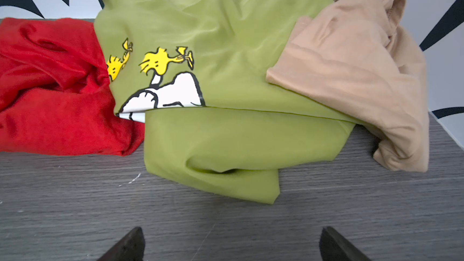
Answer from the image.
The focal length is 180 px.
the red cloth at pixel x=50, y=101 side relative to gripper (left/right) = Left.
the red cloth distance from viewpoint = 15 centimetres.
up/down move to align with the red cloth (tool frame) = 4 centimetres up.
